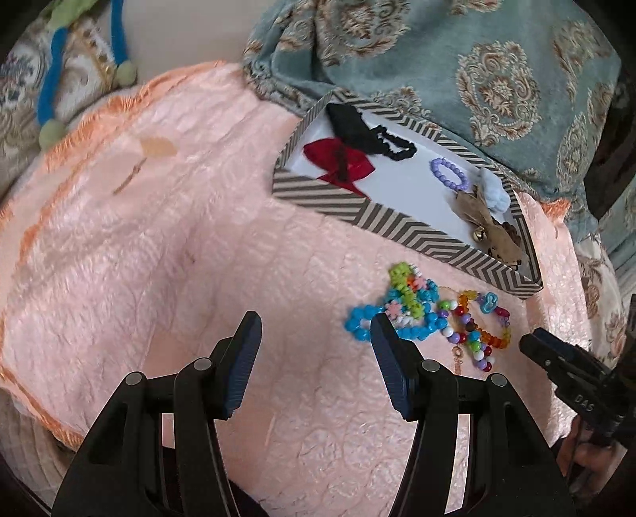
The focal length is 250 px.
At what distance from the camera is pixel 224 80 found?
32.2 centimetres

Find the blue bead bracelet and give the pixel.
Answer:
[359, 324]

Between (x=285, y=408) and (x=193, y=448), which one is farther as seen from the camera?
(x=285, y=408)

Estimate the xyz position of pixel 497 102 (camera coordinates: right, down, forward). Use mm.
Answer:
(351, -304, 298)

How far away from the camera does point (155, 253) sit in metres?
0.143

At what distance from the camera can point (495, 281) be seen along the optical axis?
0.216m

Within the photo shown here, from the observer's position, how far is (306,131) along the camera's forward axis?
25.5cm

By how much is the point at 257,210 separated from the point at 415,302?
0.488 ft

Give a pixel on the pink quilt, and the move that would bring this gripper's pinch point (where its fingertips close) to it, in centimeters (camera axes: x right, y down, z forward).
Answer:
(158,238), offset (-10.9, -5.0, 1.7)

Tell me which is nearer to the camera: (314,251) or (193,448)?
(193,448)

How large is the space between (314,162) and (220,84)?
268mm

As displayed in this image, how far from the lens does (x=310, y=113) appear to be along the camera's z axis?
0.827 feet

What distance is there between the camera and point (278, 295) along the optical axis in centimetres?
16.7

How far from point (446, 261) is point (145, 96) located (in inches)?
21.28

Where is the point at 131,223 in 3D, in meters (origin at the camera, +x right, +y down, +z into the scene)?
(-0.159, -0.032, 0.169)

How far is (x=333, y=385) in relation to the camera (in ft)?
0.466

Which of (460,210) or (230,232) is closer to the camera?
(230,232)

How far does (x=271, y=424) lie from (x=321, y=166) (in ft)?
0.772

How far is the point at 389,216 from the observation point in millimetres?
192
